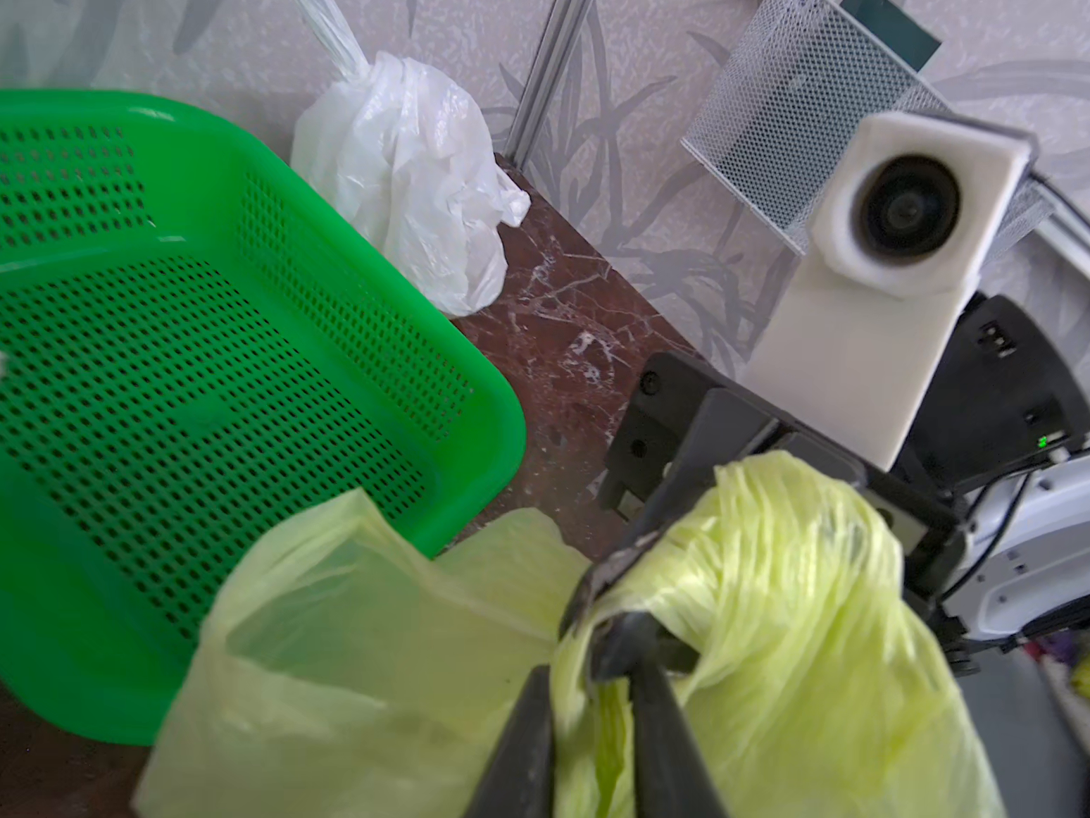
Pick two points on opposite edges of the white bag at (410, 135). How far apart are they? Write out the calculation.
True span ~ 14.0 cm
Endpoints: (337, 211), (458, 86)
Span in pixels = sqrt((458 - 337)**2 + (211 - 86)**2) = 174 px
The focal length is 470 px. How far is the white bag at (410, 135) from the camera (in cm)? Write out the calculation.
Depth = focal length * true span / span in pixels = 470 * 14.0 / 174 = 37.8 cm
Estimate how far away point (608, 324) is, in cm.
65.3
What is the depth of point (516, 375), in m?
0.513
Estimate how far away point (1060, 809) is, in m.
0.551
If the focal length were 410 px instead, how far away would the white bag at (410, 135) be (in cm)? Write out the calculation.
Depth = focal length * true span / span in pixels = 410 * 14.0 / 174 = 33.0 cm
